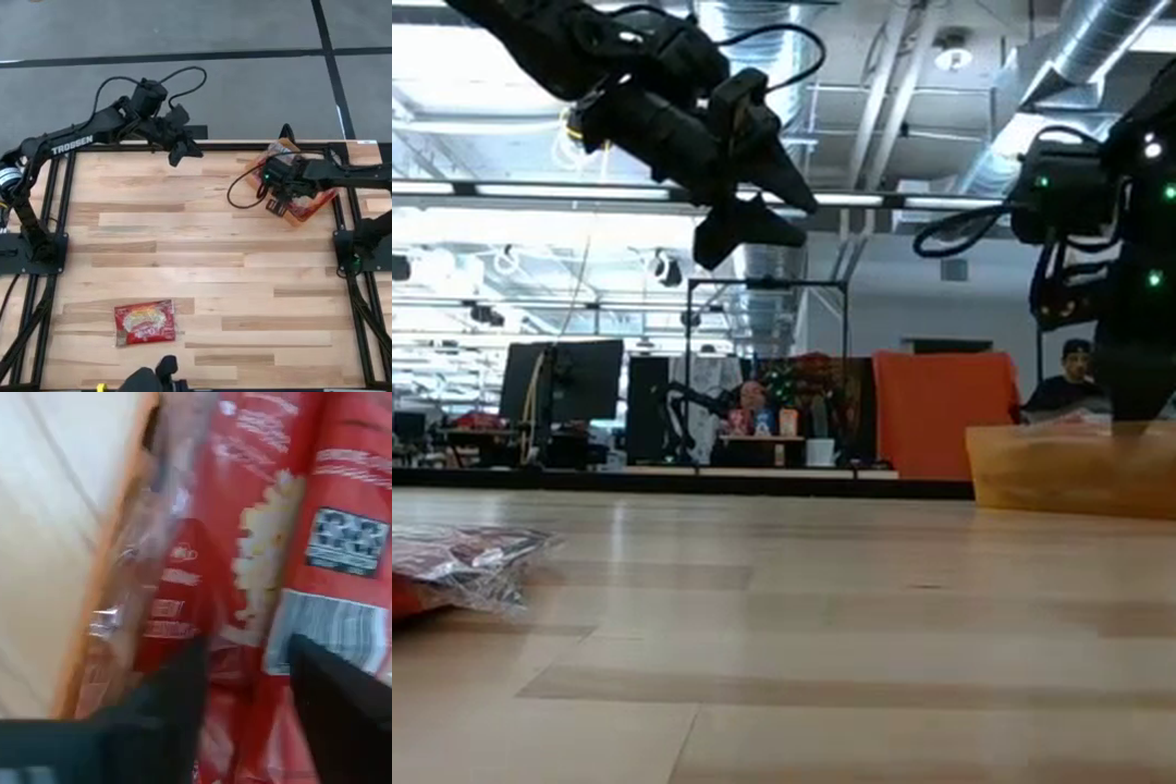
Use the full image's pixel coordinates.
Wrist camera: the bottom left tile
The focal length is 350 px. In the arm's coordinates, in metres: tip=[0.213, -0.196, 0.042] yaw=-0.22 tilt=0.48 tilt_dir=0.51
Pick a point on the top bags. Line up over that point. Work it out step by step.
Top bags: pixel (354, 534)
Where the gripper would land: (242, 646)
Error right in the image ≈ 0.035 m
Error up in the image ≈ 0.036 m
Image right, in the arm's axes = (cos(yaw), sin(yaw)) = (cos(-0.22), sin(-0.22)) = (0.976, -0.218)
Image up, in the arm's axes = (-sin(yaw), cos(yaw)) = (0.218, 0.976)
Move = error right · image right + error up · image up = 0.035 · (0.976, -0.218) + 0.036 · (0.218, 0.976) = (0.042, 0.028) m
Goal = tip + move = (0.213, -0.196) + (0.042, 0.028) = (0.255, -0.168) m
Length of the move = √(0.042² + 0.028²) = 0.050 m
Lined up already (within 0.02 m)? 0.050 ≥ 0.02, so no
